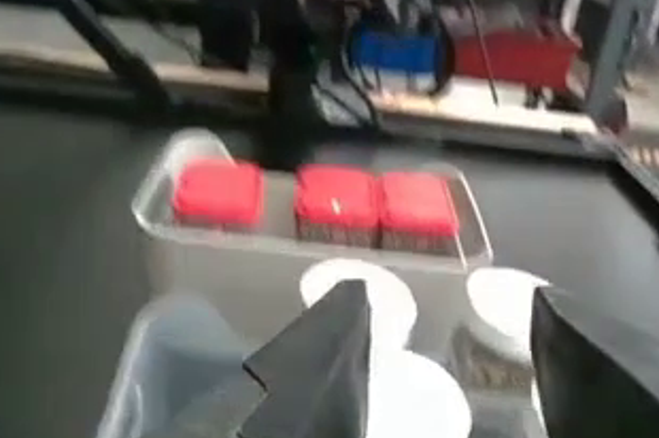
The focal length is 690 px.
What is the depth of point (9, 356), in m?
0.36
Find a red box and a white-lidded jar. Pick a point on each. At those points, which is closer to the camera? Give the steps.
Red box: pixel (220, 186), depth ≈ 40.3 cm
White-lidded jar: pixel (417, 426), depth ≈ 21.3 cm
Comparison: 21.3 < 40.3
Closer to the camera: white-lidded jar
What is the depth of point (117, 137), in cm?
64.0
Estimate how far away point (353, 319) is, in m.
0.09
